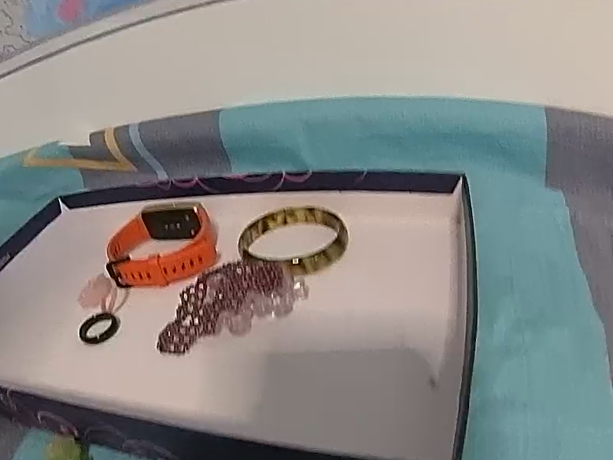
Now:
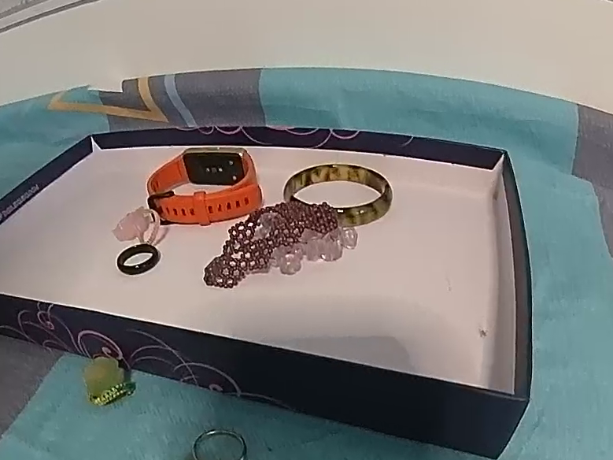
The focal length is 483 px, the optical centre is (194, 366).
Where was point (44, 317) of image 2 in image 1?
[6, 399]
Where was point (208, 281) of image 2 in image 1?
[162, 349]
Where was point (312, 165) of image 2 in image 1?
[269, 211]
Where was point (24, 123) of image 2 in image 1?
[3, 181]
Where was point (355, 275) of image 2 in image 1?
[304, 330]
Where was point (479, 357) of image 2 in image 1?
[425, 413]
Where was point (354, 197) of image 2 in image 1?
[308, 243]
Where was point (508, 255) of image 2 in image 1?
[464, 292]
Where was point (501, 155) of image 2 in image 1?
[459, 179]
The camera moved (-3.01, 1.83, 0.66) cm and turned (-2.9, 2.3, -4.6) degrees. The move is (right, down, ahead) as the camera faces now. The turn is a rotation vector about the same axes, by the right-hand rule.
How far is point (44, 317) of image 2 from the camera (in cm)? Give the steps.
Match in image 1: (6, 399)
Lens distortion: too large to triangulate
Estimated depth ≈ 19.6 cm
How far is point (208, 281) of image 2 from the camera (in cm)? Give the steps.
Match in image 1: (162, 349)
Lens distortion: small
Corrected for the turn = (162, 349) rotated by (2.9, -2.3, 4.6) degrees = (145, 321)
Disparity in x = 145 − 208 = -63 px
Pixels from centre = 145 − 194 = -49 px
Depth = (focal length × move right − pixels from centre × move ahead) / disparity = (483 × (-3.01) − (-49) × 0.66) / (-63) = (-1453.83 − (-32.34)) / (-63) = -1421.49 / (-63) = 22.6 cm
